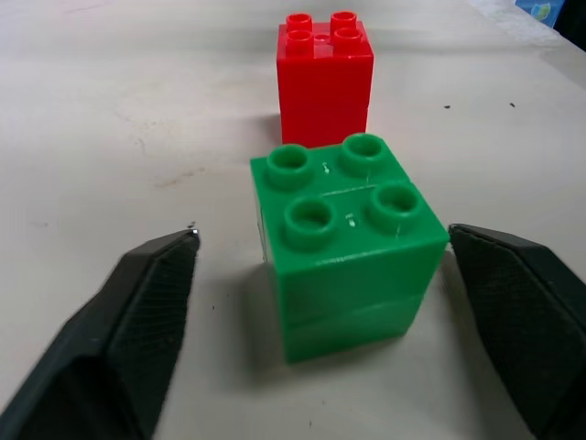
Operator: Figure out whether the point at (461, 20) or the point at (401, 235) is nearer the camera. Reply in plain English.
Robot: The point at (401, 235) is closer.
Operator: How much distance separates the camera from the point at (325, 268)? Reply in plain English.
Robot: About 62 millimeters.
Operator: Give me the depth of the point at (342, 224). Reply in plain English.
Robot: 68 millimeters from the camera.
Operator: the depth at the point at (315, 368)? Reply in plain English.
Robot: Roughly 82 millimeters.
Operator: what's the real distance the point at (401, 235) to the point at (461, 20)
Reply in plain English.
Robot: 218 millimeters
